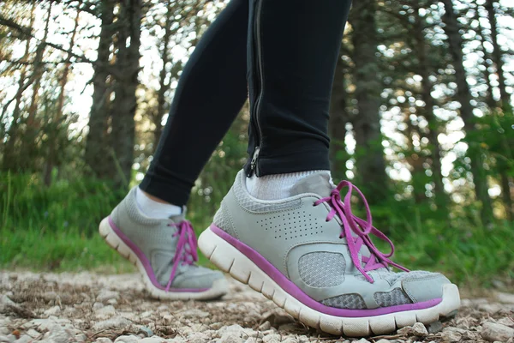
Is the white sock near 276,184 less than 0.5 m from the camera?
No

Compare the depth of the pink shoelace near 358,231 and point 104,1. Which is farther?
The more distant is point 104,1.

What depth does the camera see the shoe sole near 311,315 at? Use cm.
About 66.8 cm.

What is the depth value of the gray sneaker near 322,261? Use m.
Close to 0.688 m.

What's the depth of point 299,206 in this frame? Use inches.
Roughly 27.8 in.

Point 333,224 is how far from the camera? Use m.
About 0.707 m from the camera.

